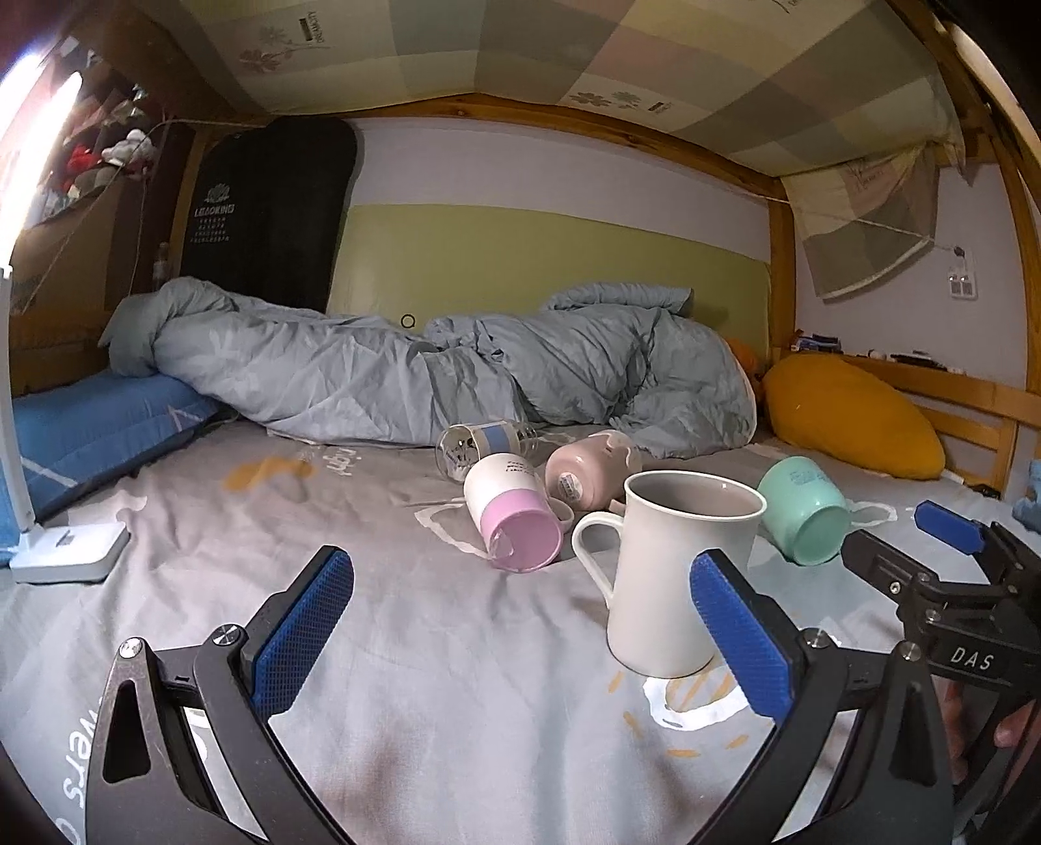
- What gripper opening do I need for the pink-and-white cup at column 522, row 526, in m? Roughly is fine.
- ~0.06 m
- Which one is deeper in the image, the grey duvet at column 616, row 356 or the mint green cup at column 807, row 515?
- the grey duvet
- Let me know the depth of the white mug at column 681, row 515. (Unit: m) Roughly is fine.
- ~0.17 m
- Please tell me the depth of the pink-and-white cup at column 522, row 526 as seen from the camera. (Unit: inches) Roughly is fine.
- ~12 in
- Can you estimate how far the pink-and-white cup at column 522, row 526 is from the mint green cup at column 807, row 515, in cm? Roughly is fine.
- ~26 cm
